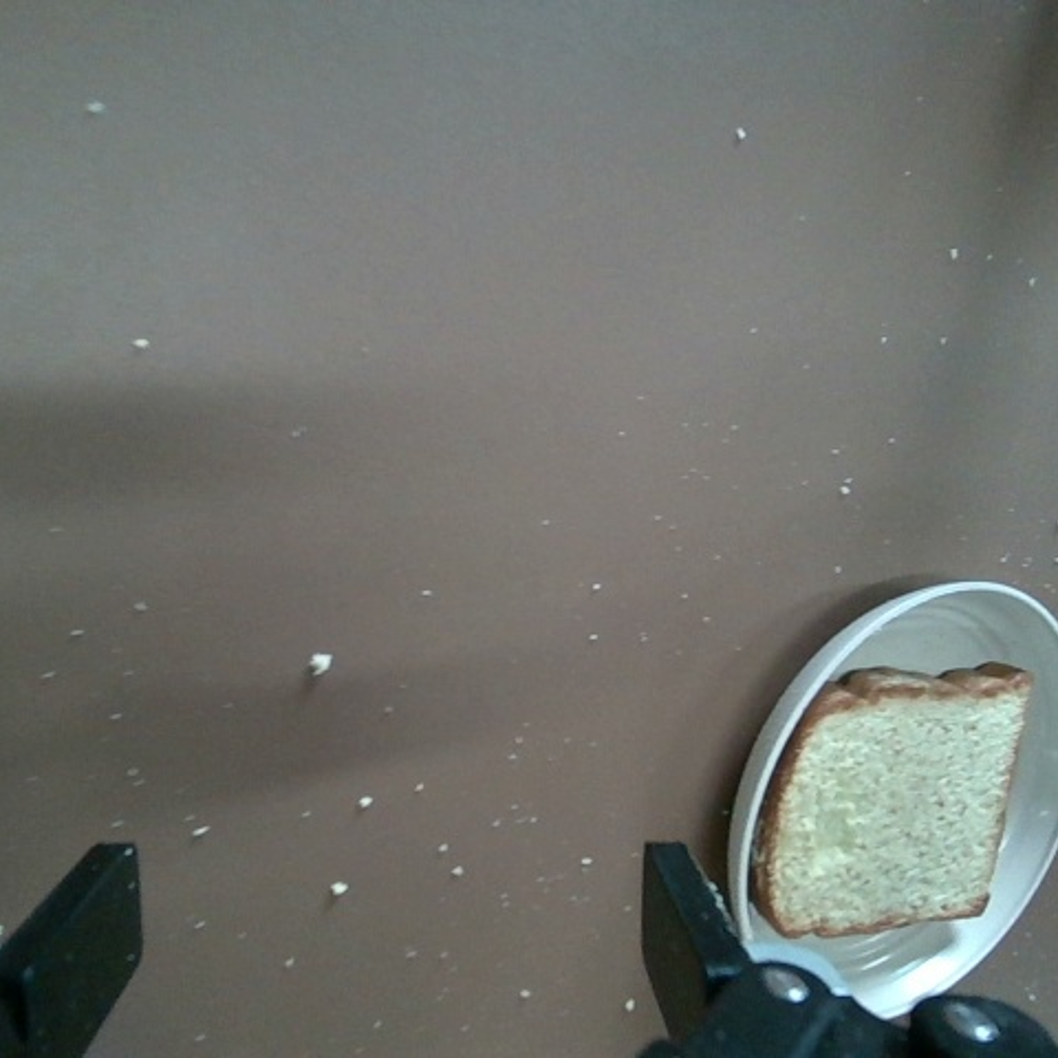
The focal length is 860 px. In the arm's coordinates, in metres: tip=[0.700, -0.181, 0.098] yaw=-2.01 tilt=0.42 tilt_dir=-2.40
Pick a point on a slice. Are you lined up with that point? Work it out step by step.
Slice: at (878, 836)
Where the gripper would land: (282, 669)
Gap right in the image ≈ 0.233 m
Gap up in the image ≈ -0.105 m
Image right, in the arm's axes = (cos(yaw), sin(yaw)) = (cos(-2.01), sin(-2.01)) = (-0.425, -0.905)
Image up, in the arm's axes = (-sin(yaw), cos(yaw)) = (0.905, -0.425)
Move = gap right × image right + gap up × image up = 0.233 × (-0.425, -0.905) + (-0.105) × (0.905, -0.425) = (-0.194, -0.166) m
New position = tip + move = (0.700, -0.181) + (-0.194, -0.166) = (0.506, -0.347) m
Distance to move = √((-0.194)² + (-0.166)²) = 0.255 m
Lined up (within 0.02 m)? 0.255 ≥ 0.02, so no
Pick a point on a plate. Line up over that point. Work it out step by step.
Plate: at (973, 622)
Where the gripper would land: (282, 669)
Gap right in the image ≈ 0.299 m
Gap up in the image ≈ -0.029 m, ignoring height (the point only appears above the landing spot because of the viewpoint)
Image right, in the arm's axes = (cos(yaw), sin(yaw)) = (cos(-2.01), sin(-2.01)) = (-0.425, -0.905)
Image up, in the arm's axes = (-sin(yaw), cos(yaw)) = (0.905, -0.425)
Move = gap right × image right + gap up × image up = 0.299 × (-0.425, -0.905) + (-0.029) × (0.905, -0.425) = (-0.153, -0.258) m
New position = tip + move = (0.700, -0.181) + (-0.153, -0.258) = (0.547, -0.439) m
Distance to move = √((-0.153)² + (-0.258)²) = 0.300 m
Lined up already (within 0.02 m)? 0.300 ≥ 0.02, so no
